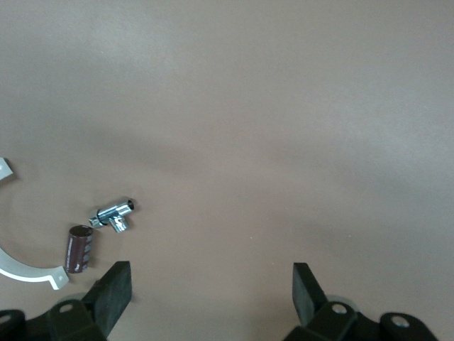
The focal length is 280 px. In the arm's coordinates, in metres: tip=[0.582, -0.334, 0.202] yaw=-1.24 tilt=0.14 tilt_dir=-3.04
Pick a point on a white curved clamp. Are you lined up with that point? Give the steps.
White curved clamp: at (11, 268)
Going straight down, the gripper lands at: (226, 185)
Offset right in the image ≈ -0.316 m
Offset up in the image ≈ -0.122 m
Image right, in the arm's axes = (cos(yaw), sin(yaw)) = (cos(-1.24), sin(-1.24)) = (0.325, -0.946)
Image up, in the arm's axes = (-sin(yaw), cos(yaw)) = (0.946, 0.325)
Move = offset right × image right + offset up × image up = -0.316 × (0.325, -0.946) + (-0.122) × (0.946, 0.325) = (-0.218, 0.259) m
Goal = tip + move = (0.582, -0.334) + (-0.218, 0.259) = (0.364, -0.075) m
Length of the move = √((-0.218)² + 0.259²) = 0.339 m
Lined up (within 0.02 m)? 0.339 ≥ 0.02, so no
